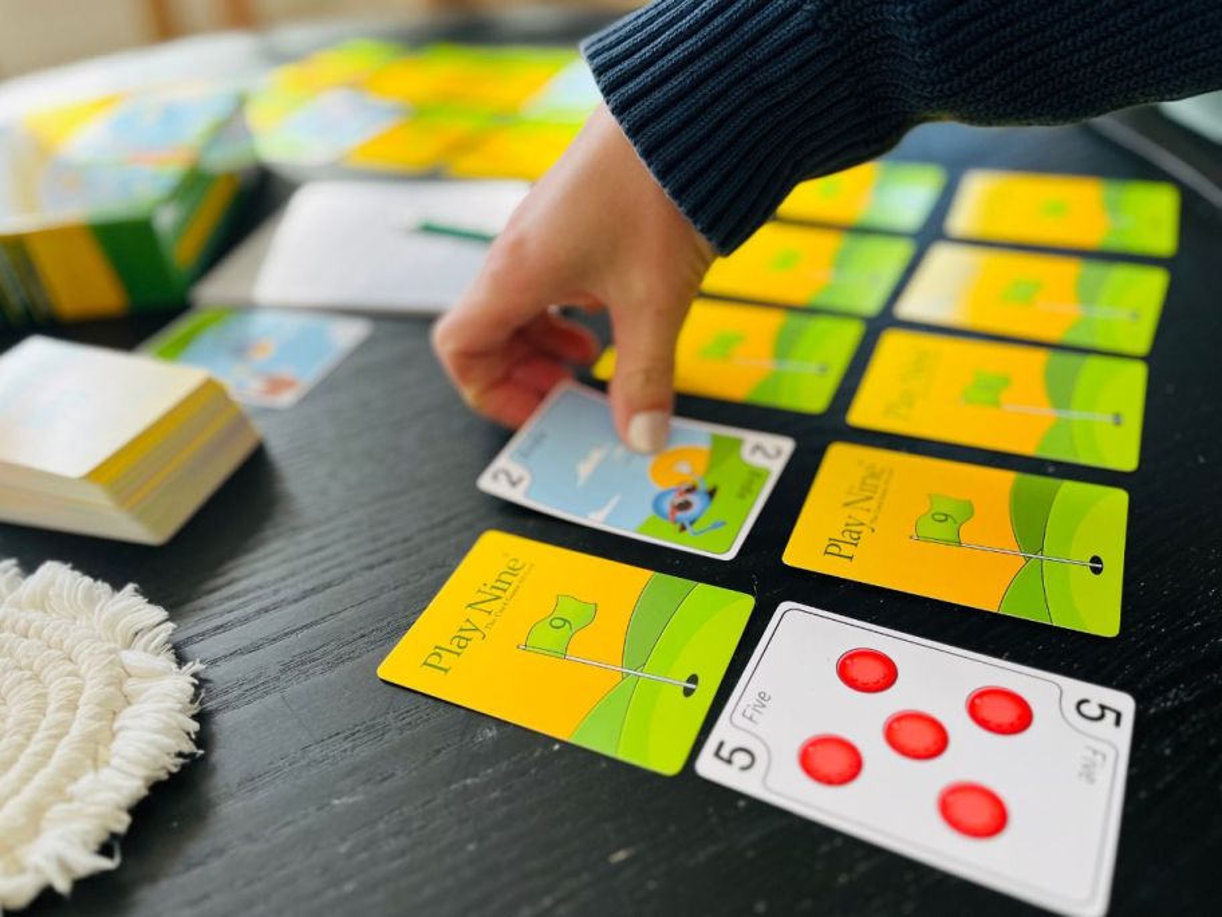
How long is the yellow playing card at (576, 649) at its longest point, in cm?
8.5 centimeters
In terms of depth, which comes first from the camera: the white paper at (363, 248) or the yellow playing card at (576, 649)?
the yellow playing card
